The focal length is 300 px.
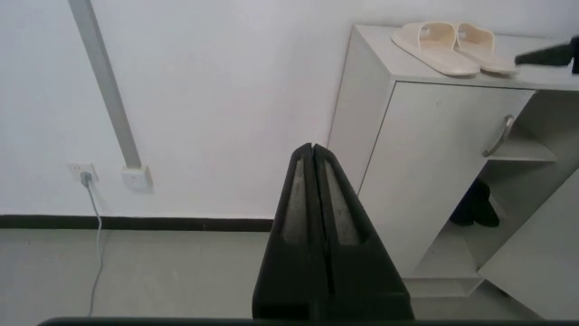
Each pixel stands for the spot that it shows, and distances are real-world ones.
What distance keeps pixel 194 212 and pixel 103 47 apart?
521 millimetres

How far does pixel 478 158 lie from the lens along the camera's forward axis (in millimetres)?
543

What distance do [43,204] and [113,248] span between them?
23.8cm

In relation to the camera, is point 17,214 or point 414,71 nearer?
point 414,71

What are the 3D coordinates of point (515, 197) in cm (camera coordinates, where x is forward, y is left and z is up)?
(73.2, -57.2, -7.9)

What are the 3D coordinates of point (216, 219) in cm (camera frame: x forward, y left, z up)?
(95.8, 23.1, -17.3)

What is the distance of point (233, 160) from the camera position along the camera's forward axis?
0.83 metres

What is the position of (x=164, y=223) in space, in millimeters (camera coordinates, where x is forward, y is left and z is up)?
(949, 398, -183)

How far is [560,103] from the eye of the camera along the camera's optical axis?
63.6 centimetres

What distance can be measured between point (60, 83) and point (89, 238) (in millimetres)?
513

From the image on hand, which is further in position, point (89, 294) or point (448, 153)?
point (89, 294)

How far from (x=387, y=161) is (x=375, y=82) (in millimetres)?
140

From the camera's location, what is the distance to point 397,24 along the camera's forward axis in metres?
0.64

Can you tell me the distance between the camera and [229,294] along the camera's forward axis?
868 millimetres

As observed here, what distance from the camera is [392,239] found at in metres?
0.69

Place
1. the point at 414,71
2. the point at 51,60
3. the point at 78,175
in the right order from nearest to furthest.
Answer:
the point at 414,71 < the point at 51,60 < the point at 78,175

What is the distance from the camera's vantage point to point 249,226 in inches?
38.93

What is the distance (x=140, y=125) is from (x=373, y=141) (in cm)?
57.1

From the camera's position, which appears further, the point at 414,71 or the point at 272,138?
the point at 272,138

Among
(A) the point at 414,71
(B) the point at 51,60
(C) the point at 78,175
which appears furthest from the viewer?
(C) the point at 78,175

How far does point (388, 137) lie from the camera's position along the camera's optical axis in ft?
1.61

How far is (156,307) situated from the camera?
82.5 cm

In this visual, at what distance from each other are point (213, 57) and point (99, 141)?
0.39m
